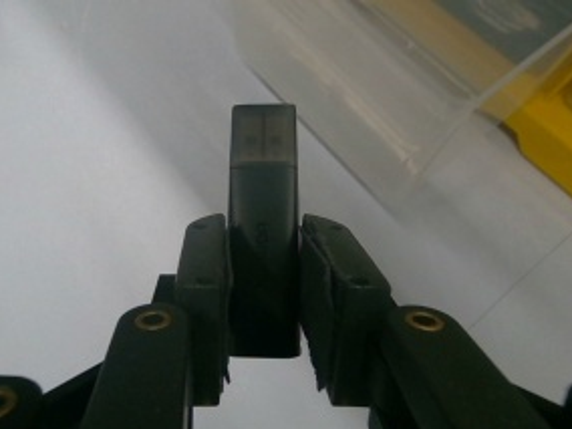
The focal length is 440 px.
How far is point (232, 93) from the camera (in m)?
0.243
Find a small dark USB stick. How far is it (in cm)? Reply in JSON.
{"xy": [262, 152], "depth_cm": 8.9}
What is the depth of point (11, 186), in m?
0.234
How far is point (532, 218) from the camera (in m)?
0.209
